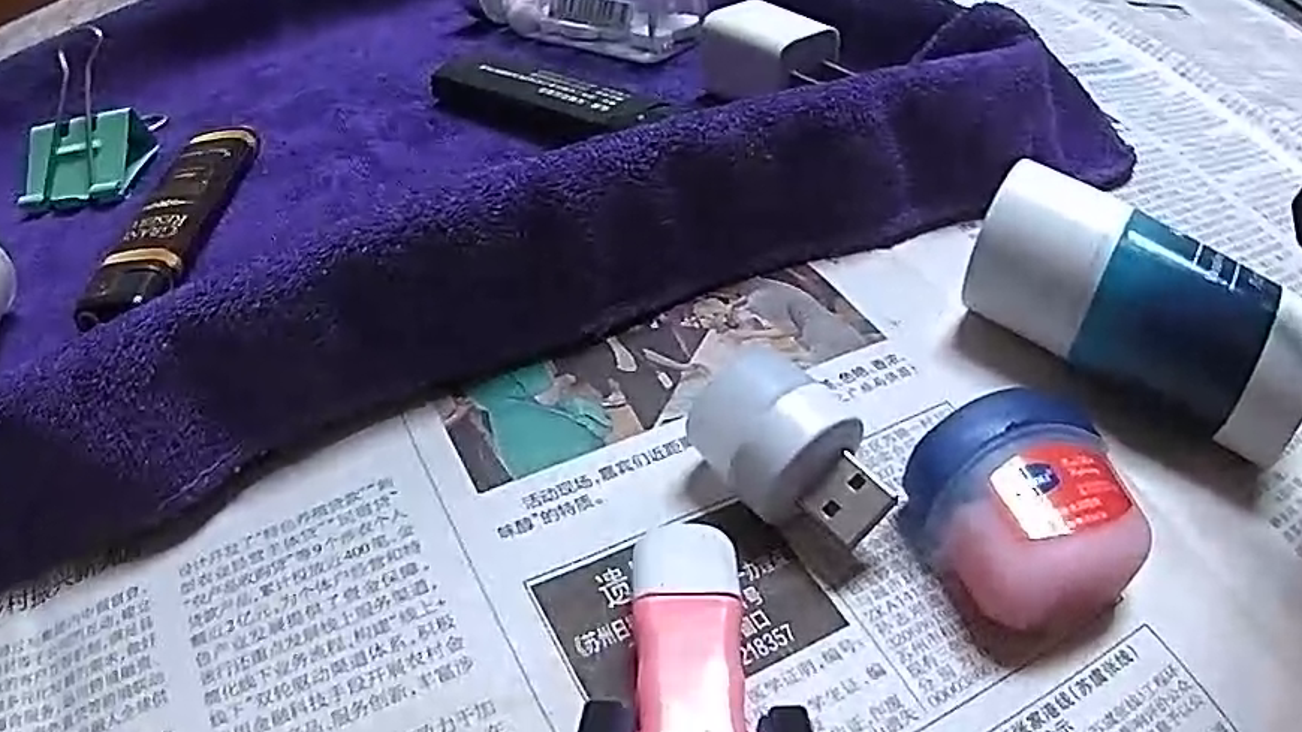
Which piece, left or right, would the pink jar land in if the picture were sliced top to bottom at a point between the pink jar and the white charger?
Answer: right
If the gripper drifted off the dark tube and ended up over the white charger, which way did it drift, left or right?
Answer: right
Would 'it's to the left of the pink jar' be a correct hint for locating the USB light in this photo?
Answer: yes
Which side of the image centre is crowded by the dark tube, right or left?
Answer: left
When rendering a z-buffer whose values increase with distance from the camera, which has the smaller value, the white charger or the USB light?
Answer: the USB light
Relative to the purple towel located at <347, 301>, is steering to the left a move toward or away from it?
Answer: toward
